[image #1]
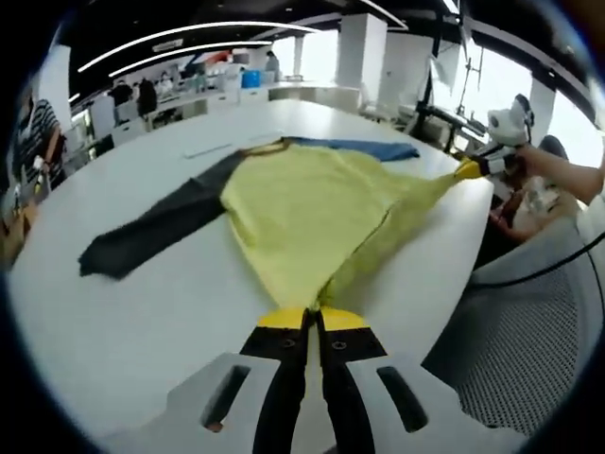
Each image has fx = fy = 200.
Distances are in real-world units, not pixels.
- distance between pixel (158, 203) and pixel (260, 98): 236 cm
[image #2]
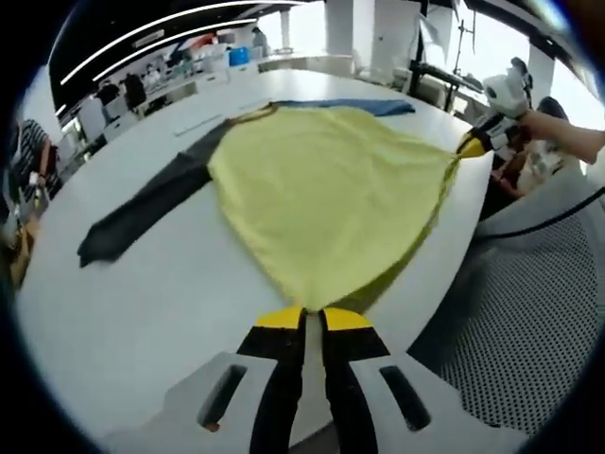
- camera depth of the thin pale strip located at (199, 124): 41 cm
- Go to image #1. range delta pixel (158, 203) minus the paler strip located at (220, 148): -17 cm
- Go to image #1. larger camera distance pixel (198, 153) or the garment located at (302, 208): pixel (198, 153)
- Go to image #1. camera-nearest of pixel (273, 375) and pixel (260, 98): pixel (273, 375)
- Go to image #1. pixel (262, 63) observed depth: 415 cm
